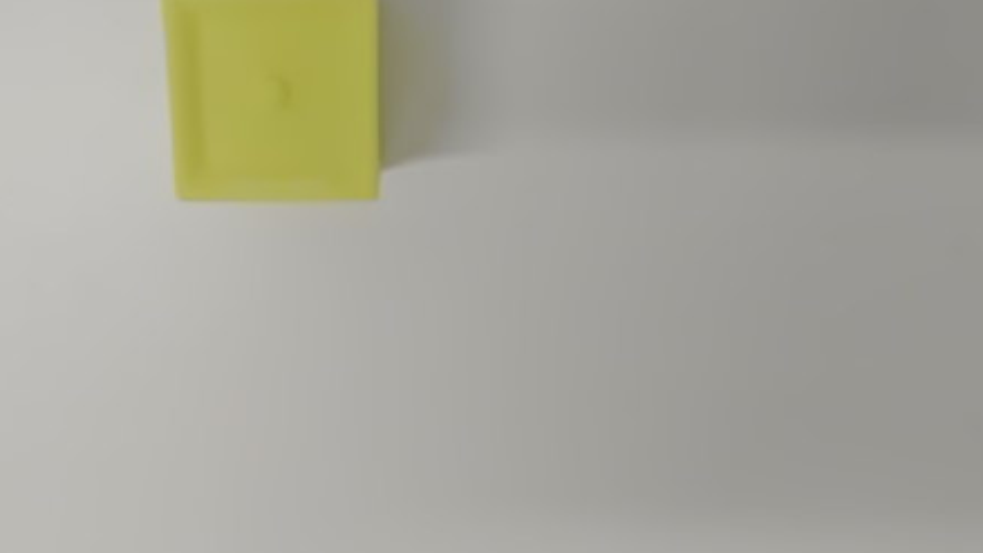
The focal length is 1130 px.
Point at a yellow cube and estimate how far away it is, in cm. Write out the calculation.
Position in the image: (272, 54)
Edges: (171, 90), (377, 90)
Span in the image = 377 - 171 = 206 px
Physical span ≈ 5.2 cm
Depth = focal length · physical span / span in the image = 1130 · 5.2 / 206 = 28.5 cm
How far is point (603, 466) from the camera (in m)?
0.380
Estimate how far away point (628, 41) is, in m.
0.333
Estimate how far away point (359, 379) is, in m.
0.370
